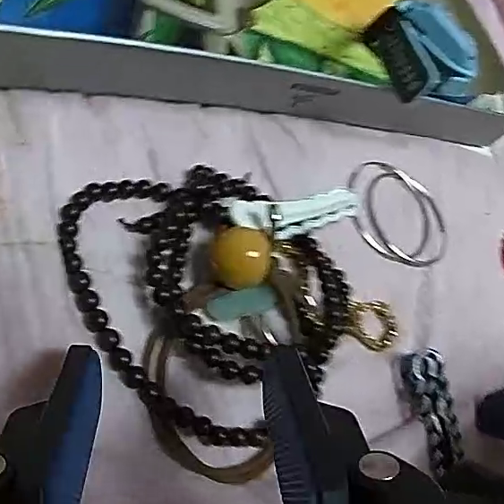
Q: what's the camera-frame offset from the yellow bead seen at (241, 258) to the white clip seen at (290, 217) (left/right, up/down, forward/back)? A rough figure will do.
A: Right: 2 cm, up: 1 cm, forward: 2 cm
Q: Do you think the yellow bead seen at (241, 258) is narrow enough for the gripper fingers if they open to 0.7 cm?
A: No
